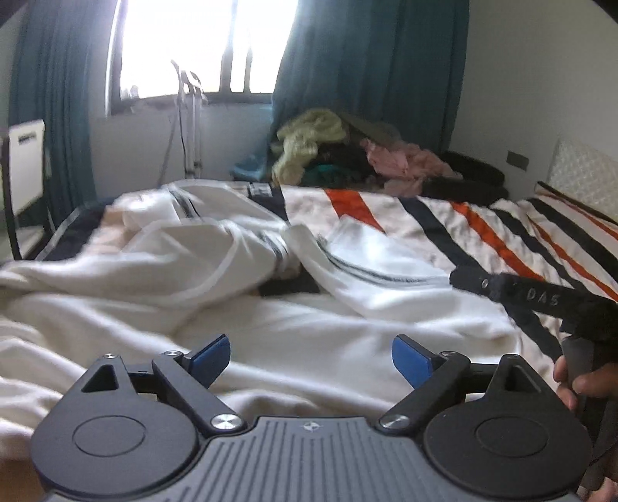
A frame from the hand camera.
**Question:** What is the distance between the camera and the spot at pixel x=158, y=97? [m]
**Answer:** 1.39 m.

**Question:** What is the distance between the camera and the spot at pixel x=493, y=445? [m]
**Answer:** 0.04 m.

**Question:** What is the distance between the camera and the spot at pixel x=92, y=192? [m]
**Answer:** 1.44 m.

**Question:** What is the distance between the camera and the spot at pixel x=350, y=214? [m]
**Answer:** 0.70 m.

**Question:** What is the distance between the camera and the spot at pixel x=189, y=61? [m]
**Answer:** 1.40 m.

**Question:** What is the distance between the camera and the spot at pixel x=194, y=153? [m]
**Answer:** 1.54 m.

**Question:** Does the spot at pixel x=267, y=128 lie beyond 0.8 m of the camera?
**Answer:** Yes.

